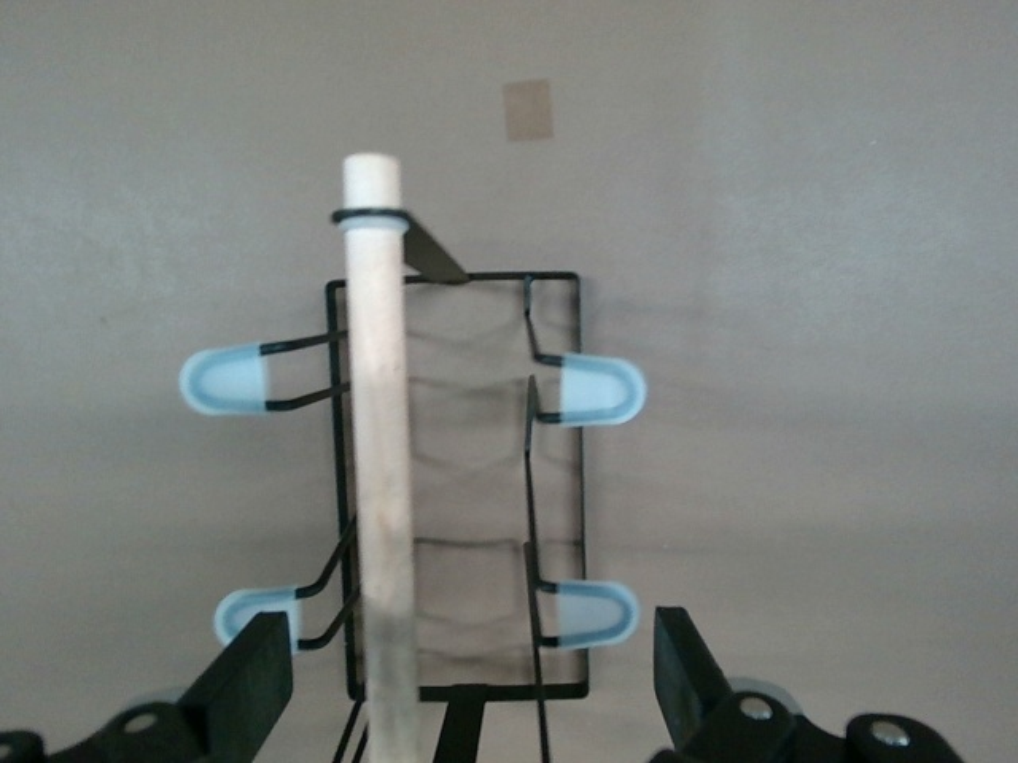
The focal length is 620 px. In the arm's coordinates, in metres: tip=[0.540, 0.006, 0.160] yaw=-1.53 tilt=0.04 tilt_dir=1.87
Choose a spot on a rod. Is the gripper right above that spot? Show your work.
Rod: pixel (379, 445)
Spot straight below the gripper: (507, 474)
Error right in the picture ~ -0.022 m
Error up in the picture ~ 0.049 m
Picture right, in the arm's axes = (cos(yaw), sin(yaw)) = (cos(-1.53), sin(-1.53)) = (0.041, -0.999)
Picture up, in the arm's axes = (-sin(yaw), cos(yaw)) = (0.999, 0.041)
Move = error right * picture right + error up * picture up = -0.022 * (0.041, -0.999) + 0.049 * (0.999, 0.041) = (0.048, 0.024) m
Target = tip + move = (0.540, 0.006) + (0.048, 0.024) = (0.588, 0.030) m
Length of the move = sqrt(0.048**2 + 0.024**2) = 0.054 m
Lined up (within 0.02 m)? 0.054 >= 0.02, so no
